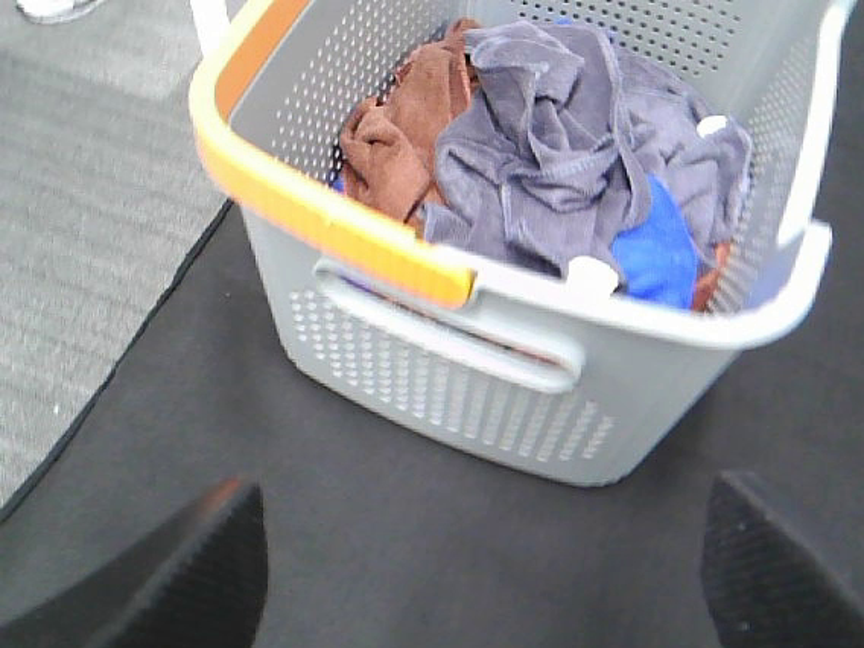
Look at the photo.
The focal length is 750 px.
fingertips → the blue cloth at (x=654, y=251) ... 34.4 centimeters.
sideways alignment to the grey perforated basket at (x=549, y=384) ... Right: 3.1 centimeters.
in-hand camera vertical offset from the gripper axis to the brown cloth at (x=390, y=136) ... Up: 2.3 centimeters.
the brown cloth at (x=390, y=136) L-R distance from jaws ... Left: 5.0 centimeters.
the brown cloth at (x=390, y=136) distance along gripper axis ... 35.8 centimeters.
